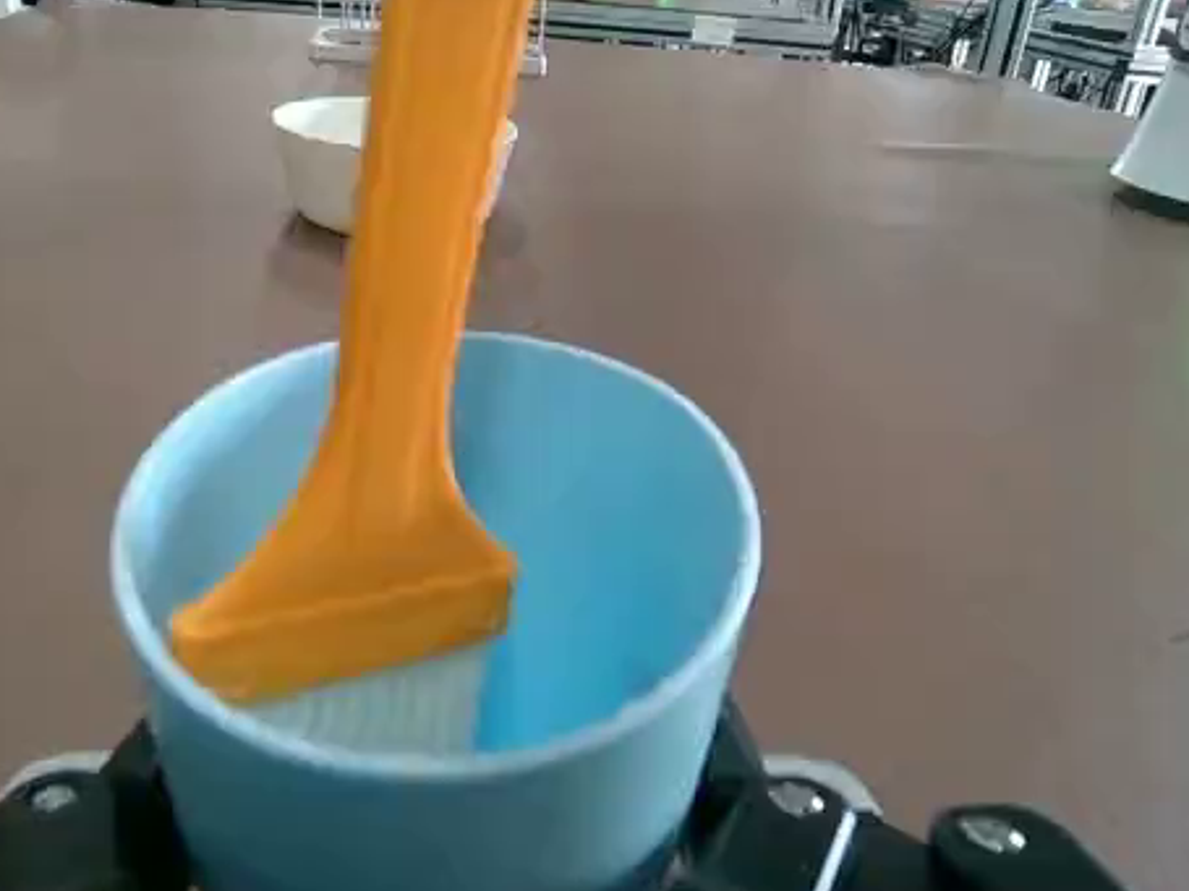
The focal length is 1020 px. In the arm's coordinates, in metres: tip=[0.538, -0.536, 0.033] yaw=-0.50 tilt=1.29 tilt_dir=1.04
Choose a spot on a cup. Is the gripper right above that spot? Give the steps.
Cup: pixel (573, 591)
Where the gripper would land: (457, 685)
Offset right in the image ≈ 0.015 m
Offset up in the image ≈ -0.007 m, ignoring height (the point only appears above the landing spot because of the viewpoint)
Image right, in the arm's axes = (cos(yaw), sin(yaw)) = (cos(-0.50), sin(-0.50)) = (0.878, -0.479)
Image up, in the arm's axes = (-sin(yaw), cos(yaw)) = (0.479, 0.878)
Move = offset right × image right + offset up × image up = 0.015 × (0.878, -0.479) + (-0.007) × (0.479, 0.878) = (0.010, -0.013) m
Target = tip + move = (0.538, -0.536) + (0.010, -0.013) = (0.548, -0.549) m
Distance to move = √(0.010² + (-0.013)²) = 0.016 m
Lined up (within 0.02 m)? 0.016 < 0.02, so yes
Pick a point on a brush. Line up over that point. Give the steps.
Brush: pixel (406, 372)
Where the gripper would land: (457, 685)
Offset right in the image ≈ -0.007 m
Offset up in the image ≈ -0.033 m, ignoring height (the point only appears above the landing spot because of the viewpoint)
Image right, in the arm's axes = (cos(yaw), sin(yaw)) = (cos(-0.50), sin(-0.50)) = (0.878, -0.479)
Image up, in the arm's axes = (-sin(yaw), cos(yaw)) = (0.479, 0.878)
Move = offset right × image right + offset up × image up = -0.007 × (0.878, -0.479) + (-0.033) × (0.479, 0.878) = (-0.022, -0.026) m
Target = tip + move = (0.538, -0.536) + (-0.022, -0.026) = (0.516, -0.562) m
Distance to move = √((-0.022)² + (-0.026)²) = 0.034 m
Already lined up (within 0.02 m)? 0.034 ≥ 0.02, so no
